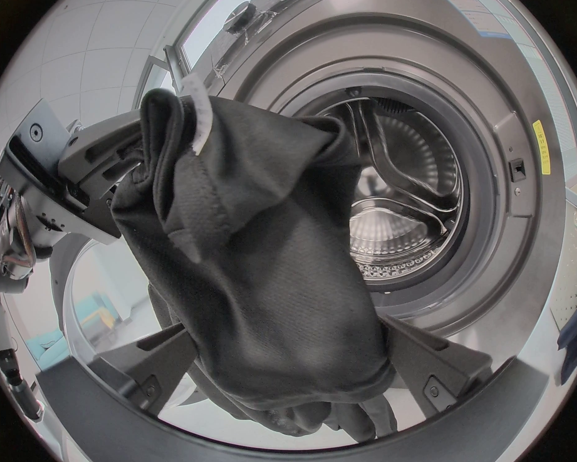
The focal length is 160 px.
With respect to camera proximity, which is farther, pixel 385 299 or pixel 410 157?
pixel 410 157

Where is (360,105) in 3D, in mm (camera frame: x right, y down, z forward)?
(188, -329, 333)

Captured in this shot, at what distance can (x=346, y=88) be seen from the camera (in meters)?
0.123

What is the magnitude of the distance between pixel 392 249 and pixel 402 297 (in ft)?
0.891

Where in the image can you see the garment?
[263,260]

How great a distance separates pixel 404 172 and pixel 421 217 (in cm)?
13.5

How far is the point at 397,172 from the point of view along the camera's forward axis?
34.5 centimetres

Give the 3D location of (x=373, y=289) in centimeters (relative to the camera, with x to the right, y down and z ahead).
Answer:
(15.4, 10.6, 25.9)

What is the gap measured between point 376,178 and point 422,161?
131 millimetres

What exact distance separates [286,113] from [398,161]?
0.333 m

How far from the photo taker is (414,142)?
30.6 centimetres

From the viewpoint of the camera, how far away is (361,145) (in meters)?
0.370

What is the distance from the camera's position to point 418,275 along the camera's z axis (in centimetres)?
20.8

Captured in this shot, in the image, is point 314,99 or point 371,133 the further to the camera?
point 371,133

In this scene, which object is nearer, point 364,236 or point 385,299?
point 385,299

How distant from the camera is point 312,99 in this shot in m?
0.142

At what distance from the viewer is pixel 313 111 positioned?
17.2 centimetres

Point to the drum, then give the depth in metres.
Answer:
(400, 199), 0.372 metres

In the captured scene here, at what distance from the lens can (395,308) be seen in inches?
7.46
